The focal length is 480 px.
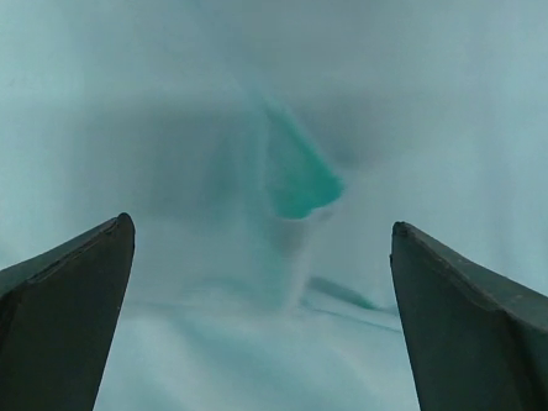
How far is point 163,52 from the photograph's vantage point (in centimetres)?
17.5

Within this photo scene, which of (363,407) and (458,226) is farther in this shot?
(363,407)

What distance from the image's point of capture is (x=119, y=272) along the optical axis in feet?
0.459

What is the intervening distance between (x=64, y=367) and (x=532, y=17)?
236mm

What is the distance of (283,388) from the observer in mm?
253

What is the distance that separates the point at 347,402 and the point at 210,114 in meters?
0.179

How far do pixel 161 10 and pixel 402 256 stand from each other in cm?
11.9

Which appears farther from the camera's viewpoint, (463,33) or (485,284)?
(463,33)

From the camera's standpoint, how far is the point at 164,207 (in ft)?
0.644

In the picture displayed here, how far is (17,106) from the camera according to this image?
16.8cm

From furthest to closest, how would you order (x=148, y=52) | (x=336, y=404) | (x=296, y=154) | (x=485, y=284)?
(x=336, y=404) → (x=296, y=154) → (x=148, y=52) → (x=485, y=284)

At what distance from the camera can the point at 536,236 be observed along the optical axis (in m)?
0.272

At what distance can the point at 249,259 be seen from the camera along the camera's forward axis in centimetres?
21.6

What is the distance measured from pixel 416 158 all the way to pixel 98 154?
14.1 cm

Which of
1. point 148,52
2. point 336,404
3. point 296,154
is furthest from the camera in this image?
point 336,404

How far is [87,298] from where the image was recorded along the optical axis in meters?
0.118

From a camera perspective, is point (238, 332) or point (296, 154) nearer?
point (296, 154)

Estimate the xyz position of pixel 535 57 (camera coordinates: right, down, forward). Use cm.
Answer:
(12.7, -7.2, 22.7)

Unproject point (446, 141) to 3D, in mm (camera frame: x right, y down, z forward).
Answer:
(82, -31, 228)

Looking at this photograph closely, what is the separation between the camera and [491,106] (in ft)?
0.754

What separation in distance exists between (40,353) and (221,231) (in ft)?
0.375

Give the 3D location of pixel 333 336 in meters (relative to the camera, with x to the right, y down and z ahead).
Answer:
(0.031, 0.066, 0.251)

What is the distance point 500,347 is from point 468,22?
0.176 m
